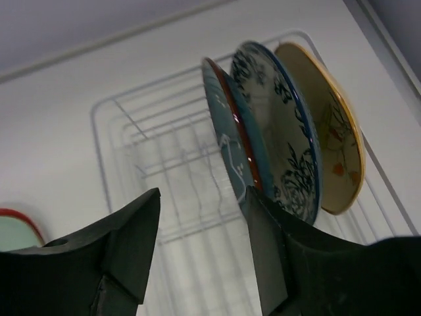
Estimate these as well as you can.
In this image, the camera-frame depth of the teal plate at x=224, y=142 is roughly 36.2 cm.
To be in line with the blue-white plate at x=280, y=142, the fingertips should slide 7.9 cm to the right.
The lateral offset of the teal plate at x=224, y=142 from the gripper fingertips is 2.3 cm to the right.
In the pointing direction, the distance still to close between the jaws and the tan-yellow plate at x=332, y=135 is 10.5 cm.
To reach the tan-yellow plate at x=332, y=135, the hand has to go right.
